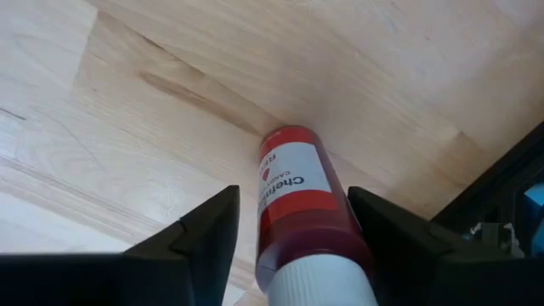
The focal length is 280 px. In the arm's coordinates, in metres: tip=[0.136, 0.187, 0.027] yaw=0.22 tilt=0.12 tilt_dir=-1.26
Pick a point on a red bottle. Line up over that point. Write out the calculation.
Red bottle: at (299, 191)
Spot straight below the gripper: (289, 150)
Gap right in the picture ≈ -0.002 m
Gap up in the picture ≈ 0.018 m (as if seen from straight overhead; perspective puts the point's pixel below the landing spot)
Picture right, in the arm's axes = (cos(yaw), sin(yaw)) = (cos(0.22), sin(0.22)) = (0.976, 0.218)
Picture up, in the arm's axes = (-sin(yaw), cos(yaw)) = (-0.218, 0.976)
Move = gap right · picture right + gap up · picture up = -0.002 · (0.976, 0.218) + 0.018 · (-0.218, 0.976) = (-0.006, 0.017) m
Goal = tip + move = (0.136, 0.187) + (-0.006, 0.017) = (0.130, 0.204) m
Distance to move = √((-0.006)² + 0.017²) = 0.018 m
Lined up already (within 0.02 m)? 0.018 < 0.02, so yes
